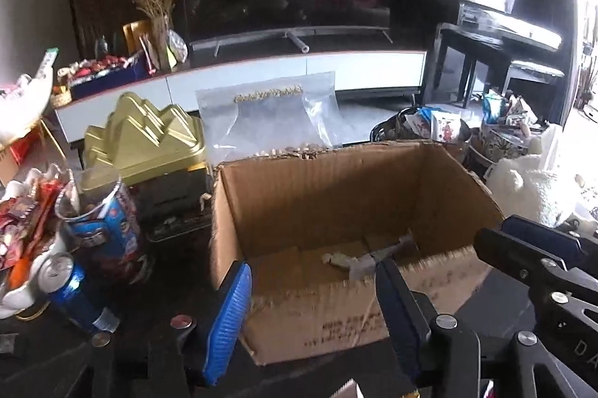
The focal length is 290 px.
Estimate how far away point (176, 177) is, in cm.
35.6
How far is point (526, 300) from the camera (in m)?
0.296
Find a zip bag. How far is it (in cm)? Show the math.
Pixel: (270, 114)
Endpoints: (203, 128), (338, 107)
Span in the image = √((338 − 203)² + (128 − 107)²) = 137 px
Actual span ≈ 20.6 cm
Distance = focal length × actual span ÷ span in the image = 290 × 20.6 ÷ 137 = 43.6 cm
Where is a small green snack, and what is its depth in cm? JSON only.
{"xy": [340, 260], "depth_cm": 34.5}
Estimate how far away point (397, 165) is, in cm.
31.1
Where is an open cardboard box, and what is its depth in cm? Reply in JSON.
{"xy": [270, 321], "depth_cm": 18.5}
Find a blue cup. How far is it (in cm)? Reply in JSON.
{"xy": [101, 222], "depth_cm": 24.3}
